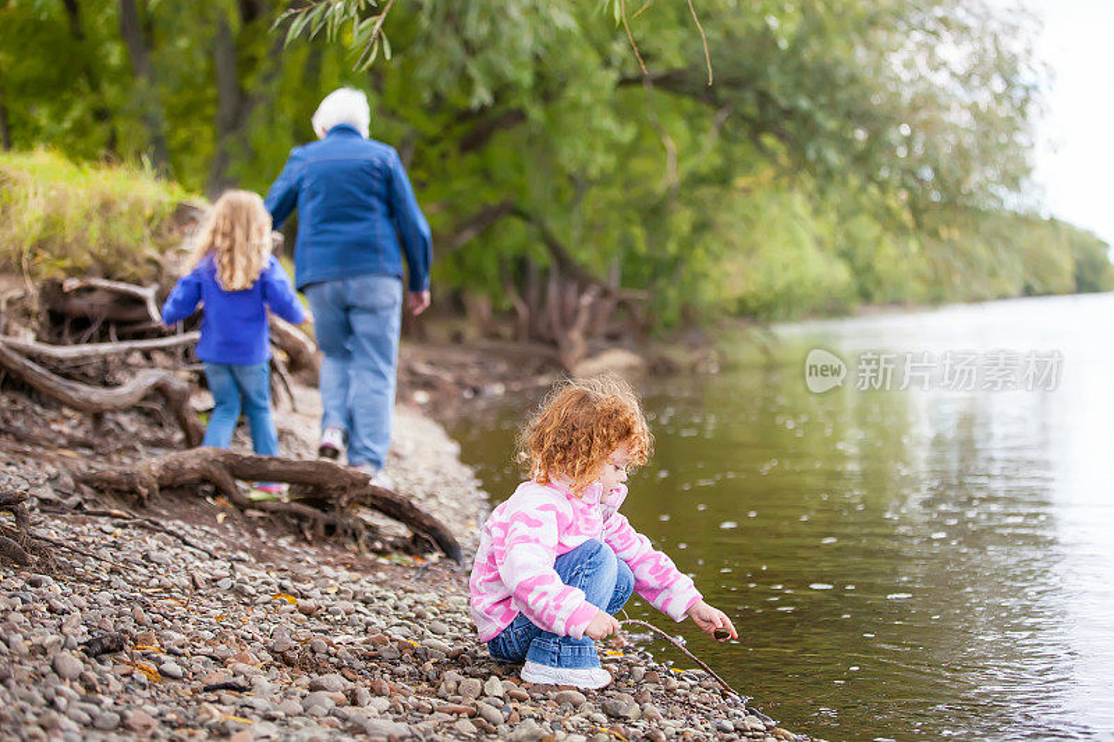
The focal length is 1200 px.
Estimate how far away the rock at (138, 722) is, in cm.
289.1
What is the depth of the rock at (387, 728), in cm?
313.5
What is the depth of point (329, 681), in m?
3.47
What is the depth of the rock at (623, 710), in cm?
356.4
